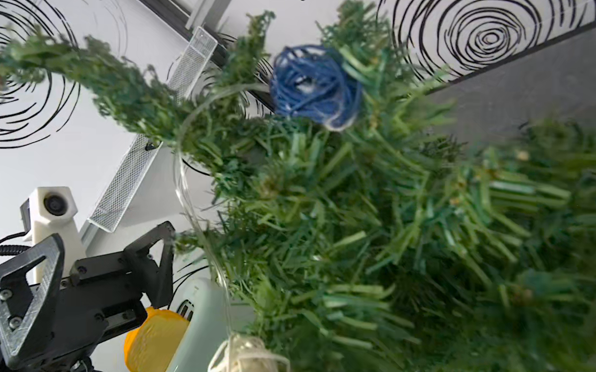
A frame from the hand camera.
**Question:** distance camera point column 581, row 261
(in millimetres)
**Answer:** I'd say 153 mm.

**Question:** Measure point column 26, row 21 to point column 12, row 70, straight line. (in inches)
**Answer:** approx 28.3 in

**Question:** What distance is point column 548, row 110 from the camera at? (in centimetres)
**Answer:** I'd estimate 49.0 cm.

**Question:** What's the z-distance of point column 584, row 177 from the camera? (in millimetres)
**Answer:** 164 mm from the camera.

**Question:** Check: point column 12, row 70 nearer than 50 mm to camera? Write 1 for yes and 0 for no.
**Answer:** 0

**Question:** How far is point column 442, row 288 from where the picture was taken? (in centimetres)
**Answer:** Roughly 14.0 cm from the viewpoint.

